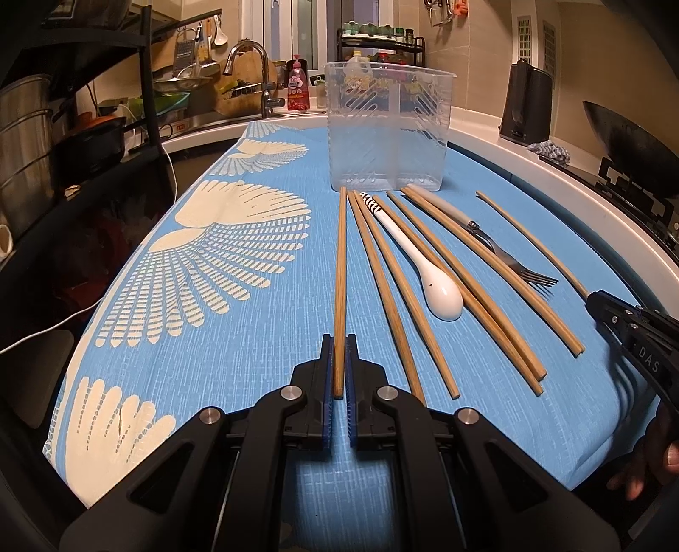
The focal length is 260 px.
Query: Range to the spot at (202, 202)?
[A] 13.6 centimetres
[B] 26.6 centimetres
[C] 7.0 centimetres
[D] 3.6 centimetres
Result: B
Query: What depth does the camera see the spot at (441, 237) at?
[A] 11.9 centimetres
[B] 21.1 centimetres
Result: B
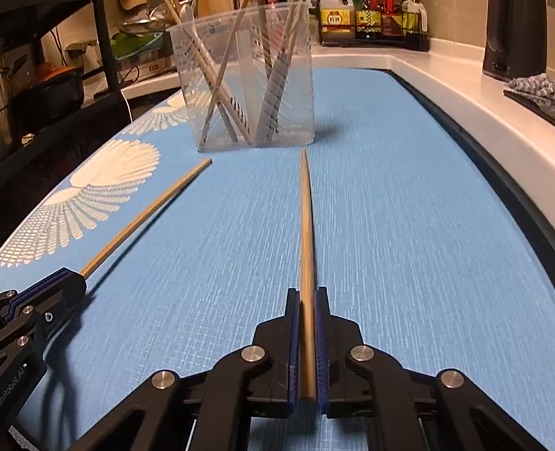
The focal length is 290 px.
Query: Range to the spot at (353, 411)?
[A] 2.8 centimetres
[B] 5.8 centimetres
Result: B
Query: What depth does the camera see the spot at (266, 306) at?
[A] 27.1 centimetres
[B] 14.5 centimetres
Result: B
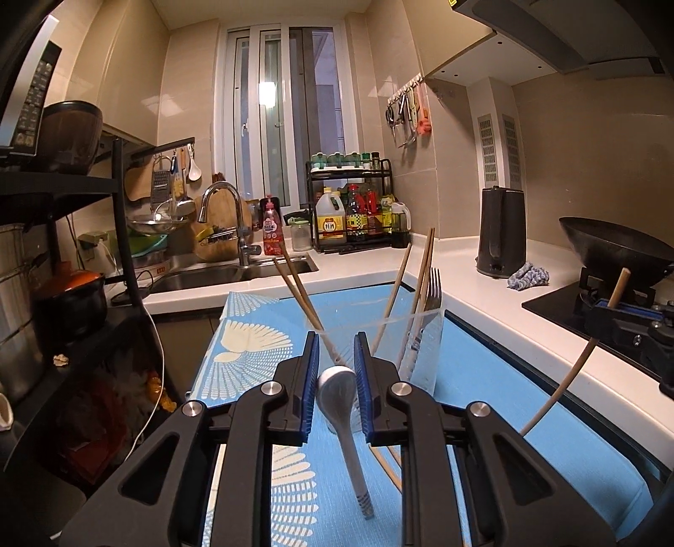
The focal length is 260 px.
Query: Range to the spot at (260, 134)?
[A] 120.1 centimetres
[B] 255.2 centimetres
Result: A
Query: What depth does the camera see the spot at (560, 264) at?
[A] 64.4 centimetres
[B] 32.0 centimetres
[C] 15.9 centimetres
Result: A
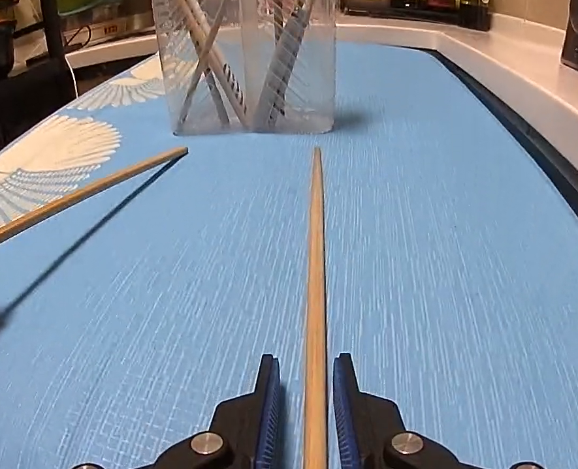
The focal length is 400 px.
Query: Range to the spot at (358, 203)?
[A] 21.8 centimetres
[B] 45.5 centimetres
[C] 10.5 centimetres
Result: A
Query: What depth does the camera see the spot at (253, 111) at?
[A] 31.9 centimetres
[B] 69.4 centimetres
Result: A
